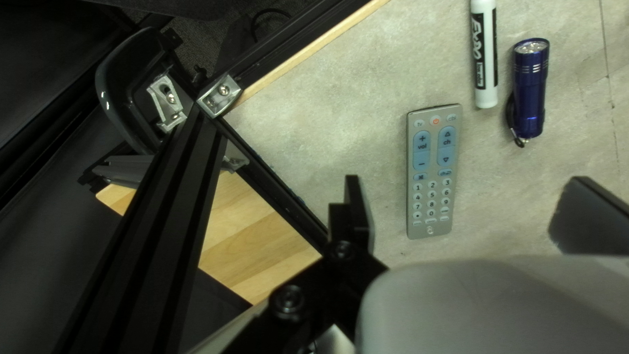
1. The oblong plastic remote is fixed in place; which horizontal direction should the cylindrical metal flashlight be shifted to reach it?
left
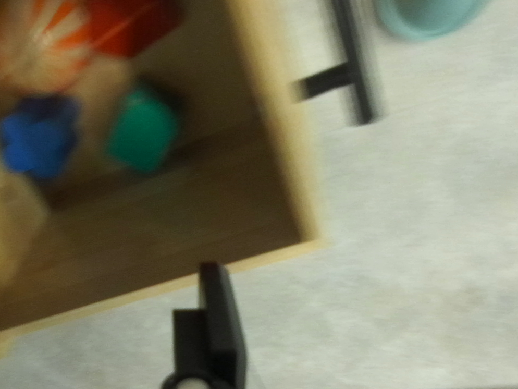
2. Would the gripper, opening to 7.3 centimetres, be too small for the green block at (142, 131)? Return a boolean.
false
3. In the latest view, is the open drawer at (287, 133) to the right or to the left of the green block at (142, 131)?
right
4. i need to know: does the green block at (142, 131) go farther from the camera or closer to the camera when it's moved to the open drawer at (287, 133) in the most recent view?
closer
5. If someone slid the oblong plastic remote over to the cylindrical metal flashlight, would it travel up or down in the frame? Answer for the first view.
up
